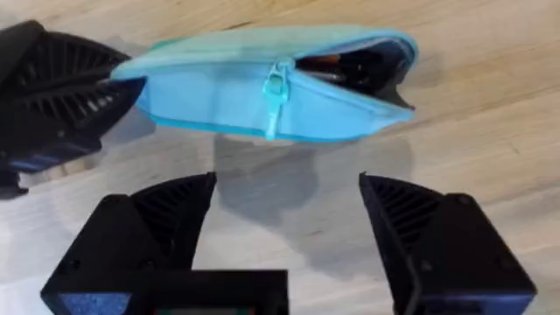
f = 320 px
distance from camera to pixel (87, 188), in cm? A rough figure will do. 32 cm
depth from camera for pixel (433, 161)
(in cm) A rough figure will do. 31 cm
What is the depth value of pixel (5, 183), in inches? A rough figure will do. 8 in
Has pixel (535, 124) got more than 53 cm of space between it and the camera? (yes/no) no
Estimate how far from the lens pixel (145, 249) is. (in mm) 115 mm
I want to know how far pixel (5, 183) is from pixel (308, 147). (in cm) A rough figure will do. 23 cm
